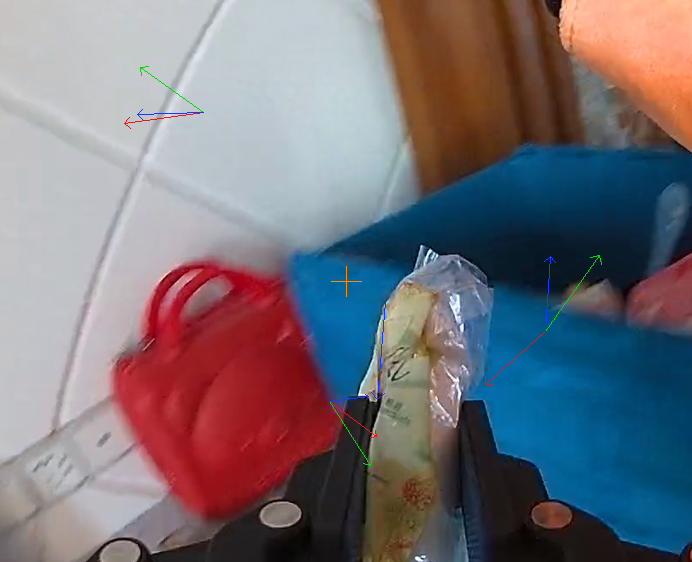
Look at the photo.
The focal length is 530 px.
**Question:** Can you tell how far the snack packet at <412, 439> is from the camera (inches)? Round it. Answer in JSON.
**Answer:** {"estimate_in": 4}

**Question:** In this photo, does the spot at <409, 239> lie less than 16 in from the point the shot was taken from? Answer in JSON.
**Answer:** {"estimate": false}

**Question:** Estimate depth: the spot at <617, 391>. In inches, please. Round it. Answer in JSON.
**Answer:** {"estimate_in": 10}

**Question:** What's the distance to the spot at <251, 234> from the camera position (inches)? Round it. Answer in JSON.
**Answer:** {"estimate_in": 30}

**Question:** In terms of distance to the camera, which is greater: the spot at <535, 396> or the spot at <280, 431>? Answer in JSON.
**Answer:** {"estimate": "spot at <280, 431>"}

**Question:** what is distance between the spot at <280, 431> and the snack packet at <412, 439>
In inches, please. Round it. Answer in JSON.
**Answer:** {"estimate_in": 21}

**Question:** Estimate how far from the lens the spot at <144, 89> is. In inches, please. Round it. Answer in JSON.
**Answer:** {"estimate_in": 25}

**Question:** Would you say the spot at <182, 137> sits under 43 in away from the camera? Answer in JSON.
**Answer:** {"estimate": true}

